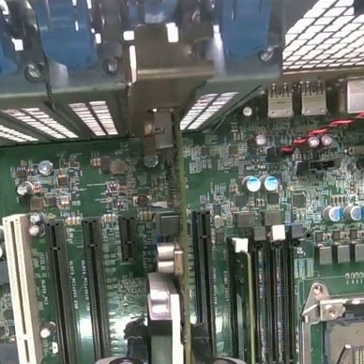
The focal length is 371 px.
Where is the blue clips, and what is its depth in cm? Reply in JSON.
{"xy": [67, 31], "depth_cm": 8.4}
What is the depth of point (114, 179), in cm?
20.8
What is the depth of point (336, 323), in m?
0.218
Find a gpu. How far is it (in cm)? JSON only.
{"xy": [168, 317], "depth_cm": 12.4}
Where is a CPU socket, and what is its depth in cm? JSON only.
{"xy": [361, 337], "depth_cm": 22.0}
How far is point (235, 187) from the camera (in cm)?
21.0
